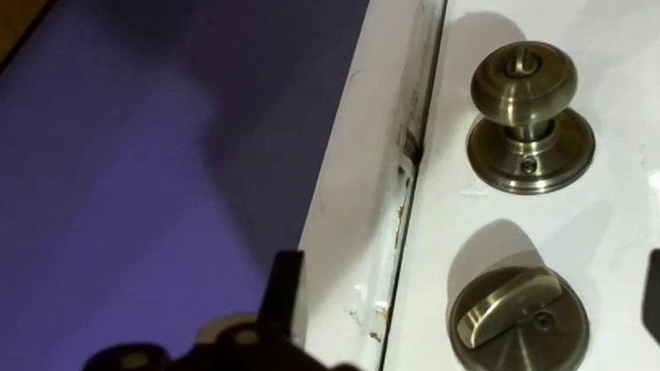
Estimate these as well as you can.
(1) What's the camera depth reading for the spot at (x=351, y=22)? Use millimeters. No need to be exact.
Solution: ~466 millimeters
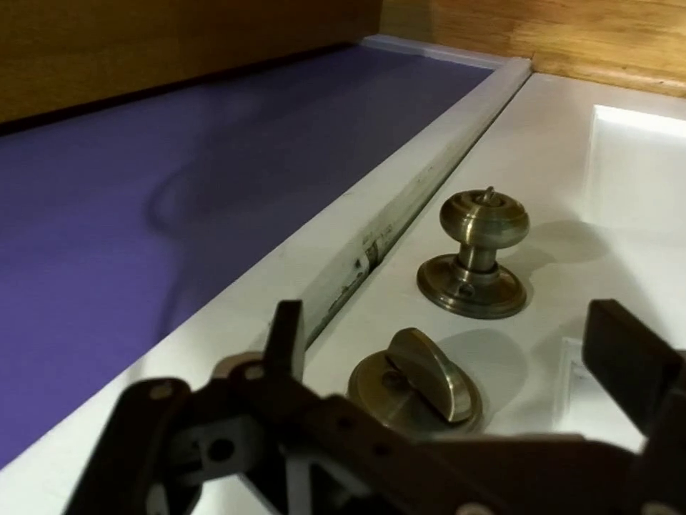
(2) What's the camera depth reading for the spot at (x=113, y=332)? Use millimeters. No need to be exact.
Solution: ~267 millimeters
